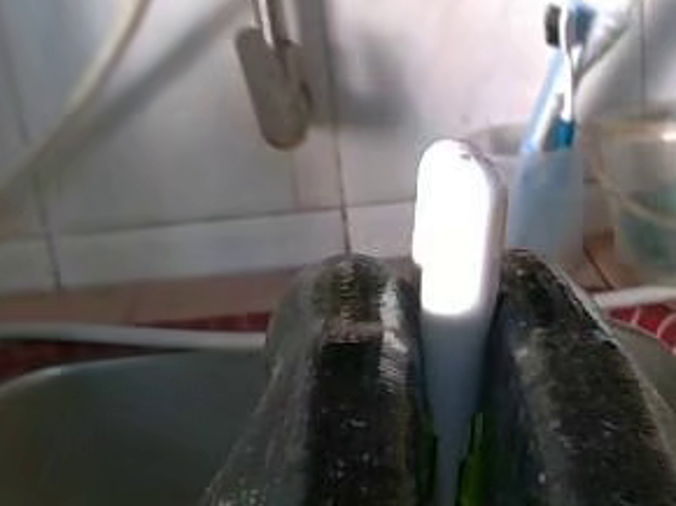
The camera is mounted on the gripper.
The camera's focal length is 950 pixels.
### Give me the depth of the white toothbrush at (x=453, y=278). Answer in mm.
83 millimetres

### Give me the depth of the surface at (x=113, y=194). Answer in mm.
586 millimetres

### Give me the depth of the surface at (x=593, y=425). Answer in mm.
68 millimetres

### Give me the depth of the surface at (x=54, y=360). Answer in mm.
537 millimetres

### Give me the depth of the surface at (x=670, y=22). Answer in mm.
546 millimetres

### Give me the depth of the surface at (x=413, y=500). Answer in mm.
64 millimetres

